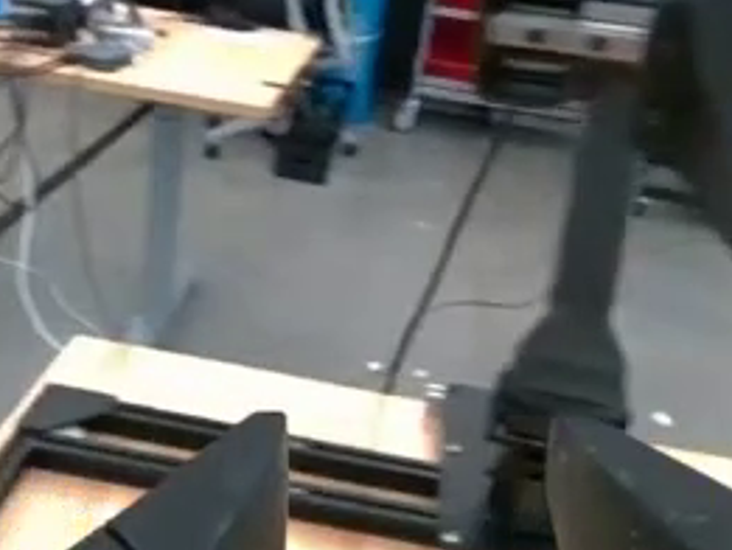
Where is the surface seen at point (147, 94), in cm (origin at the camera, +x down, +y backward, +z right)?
(-36.4, -183.1, -44.2)

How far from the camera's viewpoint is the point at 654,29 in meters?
0.270

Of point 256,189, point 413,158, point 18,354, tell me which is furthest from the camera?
point 413,158

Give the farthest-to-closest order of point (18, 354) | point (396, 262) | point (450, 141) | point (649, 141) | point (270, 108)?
point (450, 141) > point (396, 262) > point (18, 354) > point (270, 108) > point (649, 141)

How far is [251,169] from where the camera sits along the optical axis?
366.7cm

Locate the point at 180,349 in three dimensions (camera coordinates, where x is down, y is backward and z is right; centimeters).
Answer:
(19.8, -239.6, -49.3)

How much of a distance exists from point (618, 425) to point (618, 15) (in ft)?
1.241

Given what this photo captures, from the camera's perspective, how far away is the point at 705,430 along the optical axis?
8.074 feet

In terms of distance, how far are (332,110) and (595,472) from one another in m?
2.133

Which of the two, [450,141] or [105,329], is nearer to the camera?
[105,329]

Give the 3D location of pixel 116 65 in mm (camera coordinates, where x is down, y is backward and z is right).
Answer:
(-439, -1907, -526)

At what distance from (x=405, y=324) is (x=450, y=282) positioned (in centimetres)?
38.2

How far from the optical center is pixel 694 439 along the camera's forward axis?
2425mm

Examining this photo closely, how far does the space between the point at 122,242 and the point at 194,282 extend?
307 millimetres

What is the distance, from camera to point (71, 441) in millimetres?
664

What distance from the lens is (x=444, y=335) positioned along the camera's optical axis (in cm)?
273.7

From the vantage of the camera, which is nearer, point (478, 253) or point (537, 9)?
point (537, 9)

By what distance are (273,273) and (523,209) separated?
4.384ft

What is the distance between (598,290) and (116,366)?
41.3 centimetres

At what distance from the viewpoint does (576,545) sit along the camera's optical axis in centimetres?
9.5

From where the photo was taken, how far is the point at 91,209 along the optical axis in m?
3.046

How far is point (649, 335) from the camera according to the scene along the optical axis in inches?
115.21
